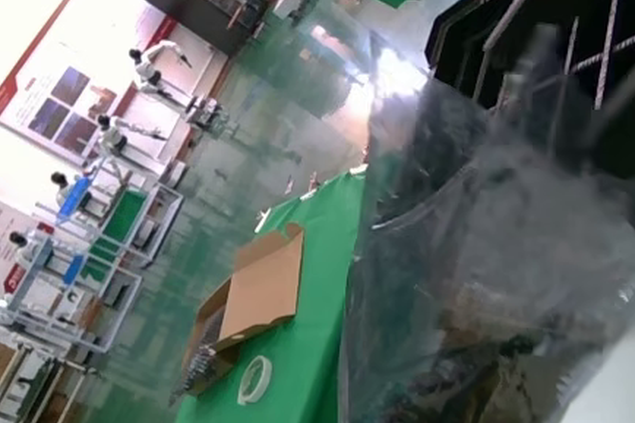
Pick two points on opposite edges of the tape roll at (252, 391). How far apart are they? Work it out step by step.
True size ~ 8.9 cm
Edges: (248, 403), (263, 355)
Size in pixels = sqrt((263 - 248)**2 + (403 - 355)**2) = 50 px
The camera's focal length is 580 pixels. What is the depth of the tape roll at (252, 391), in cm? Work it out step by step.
Depth = focal length * true size / size in pixels = 580 * 8.9 / 50 = 103.2 cm
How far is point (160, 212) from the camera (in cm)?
695.3
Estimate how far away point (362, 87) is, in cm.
388.7
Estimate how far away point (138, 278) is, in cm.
661.2
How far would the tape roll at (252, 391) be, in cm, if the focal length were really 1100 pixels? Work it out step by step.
Depth = focal length * true size / size in pixels = 1100 * 8.9 / 50 = 195.8 cm
